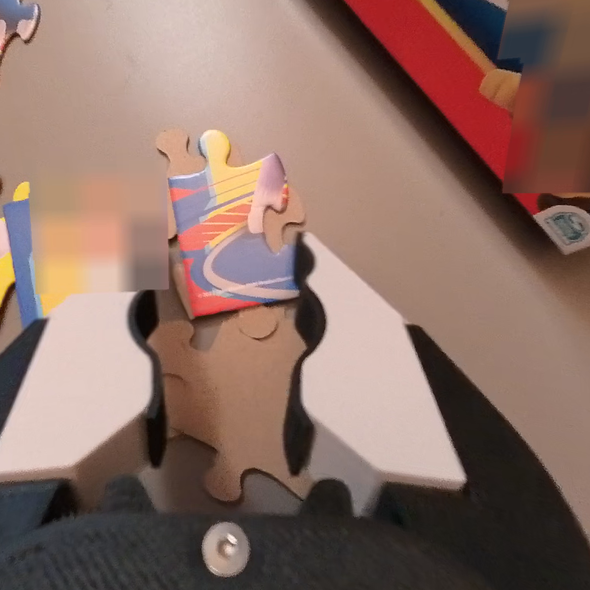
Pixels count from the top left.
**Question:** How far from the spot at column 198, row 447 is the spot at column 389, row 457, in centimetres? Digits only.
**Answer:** 10.0

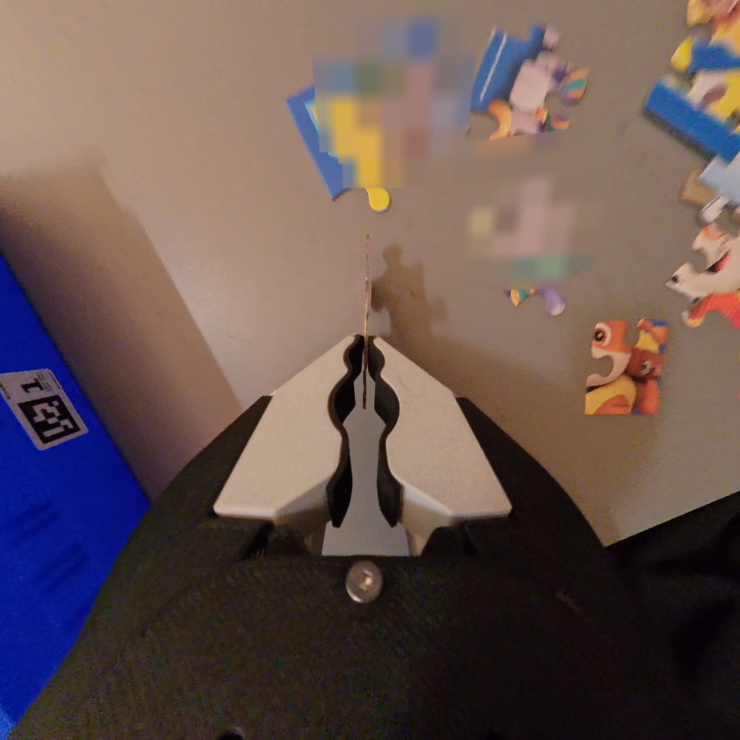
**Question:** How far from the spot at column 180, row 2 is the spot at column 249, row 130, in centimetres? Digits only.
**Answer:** 6.9

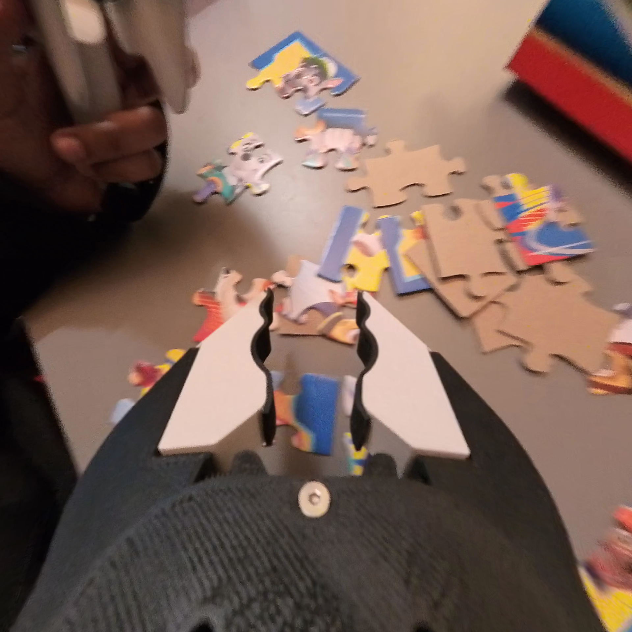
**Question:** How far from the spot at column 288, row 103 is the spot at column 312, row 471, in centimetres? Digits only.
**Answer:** 29.4

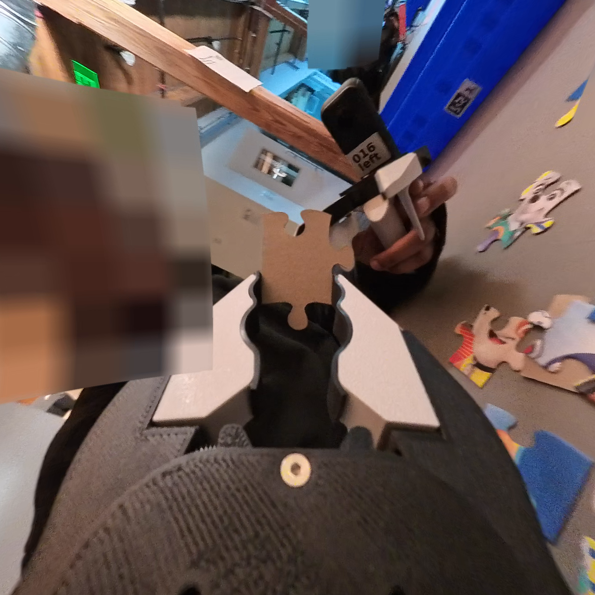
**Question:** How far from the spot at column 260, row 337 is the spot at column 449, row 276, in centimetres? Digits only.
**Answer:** 28.1

